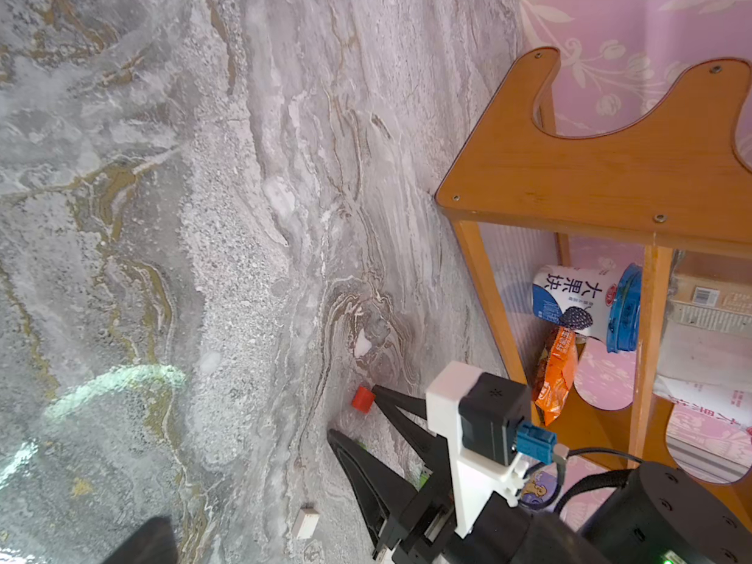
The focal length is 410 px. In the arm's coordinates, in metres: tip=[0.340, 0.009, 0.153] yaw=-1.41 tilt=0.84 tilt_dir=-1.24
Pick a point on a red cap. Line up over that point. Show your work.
Red cap: pixel (363, 400)
Where the gripper would land: (123, 346)
Gap right in the picture ≈ 0.160 m
Gap up in the picture ≈ -0.100 m
Picture right, in the arm's axes = (cos(yaw), sin(yaw)) = (cos(-1.41), sin(-1.41)) = (0.160, -0.987)
Picture up, in the arm's axes = (-sin(yaw), cos(yaw)) = (0.987, 0.160)
Move = gap right × picture right + gap up × picture up = 0.160 × (0.160, -0.987) + (-0.100) × (0.987, 0.160) = (-0.073, -0.174) m
Goal = tip + move = (0.340, 0.009) + (-0.073, -0.174) = (0.267, -0.165) m
Length of the move = √((-0.073)² + (-0.174)²) = 0.189 m
Lined up before the move (within 0.02 m)? 0.189 ≥ 0.02, so no
